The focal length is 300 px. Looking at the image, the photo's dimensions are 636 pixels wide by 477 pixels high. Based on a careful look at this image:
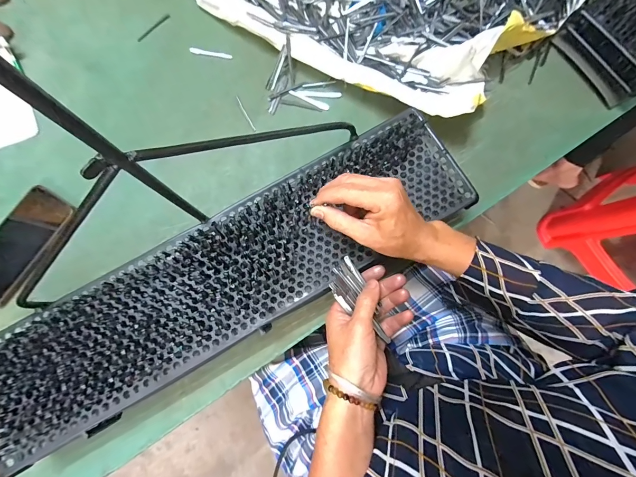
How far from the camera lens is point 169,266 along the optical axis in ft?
1.129

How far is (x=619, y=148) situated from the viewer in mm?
1130

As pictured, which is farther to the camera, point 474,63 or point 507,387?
point 474,63

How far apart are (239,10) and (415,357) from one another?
570 mm

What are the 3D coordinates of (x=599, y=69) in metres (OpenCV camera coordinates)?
(0.425, -0.254, 0.448)

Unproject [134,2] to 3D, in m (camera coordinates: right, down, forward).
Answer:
(-0.305, -0.393, 0.494)

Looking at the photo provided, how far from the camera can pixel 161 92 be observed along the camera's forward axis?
0.468 m

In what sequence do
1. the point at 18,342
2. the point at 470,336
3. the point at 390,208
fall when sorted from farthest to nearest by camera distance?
the point at 470,336 → the point at 18,342 → the point at 390,208

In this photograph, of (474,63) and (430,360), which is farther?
(474,63)

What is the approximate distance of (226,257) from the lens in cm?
35.0

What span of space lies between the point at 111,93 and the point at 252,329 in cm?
42.4

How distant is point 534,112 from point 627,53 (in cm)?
12.9

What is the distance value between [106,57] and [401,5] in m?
0.468

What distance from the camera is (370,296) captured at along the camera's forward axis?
0.309m

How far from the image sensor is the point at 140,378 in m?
0.322

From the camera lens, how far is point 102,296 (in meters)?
0.334

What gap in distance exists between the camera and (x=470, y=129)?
45.0 centimetres

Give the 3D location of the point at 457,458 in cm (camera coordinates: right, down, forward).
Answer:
(10.6, 16.8, 22.6)

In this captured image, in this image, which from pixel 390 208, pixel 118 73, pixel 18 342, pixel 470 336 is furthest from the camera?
pixel 118 73

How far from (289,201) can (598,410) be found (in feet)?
1.077

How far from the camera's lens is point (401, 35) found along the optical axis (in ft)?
1.512

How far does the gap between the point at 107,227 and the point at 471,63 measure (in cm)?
57.5

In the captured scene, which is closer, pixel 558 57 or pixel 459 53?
pixel 459 53
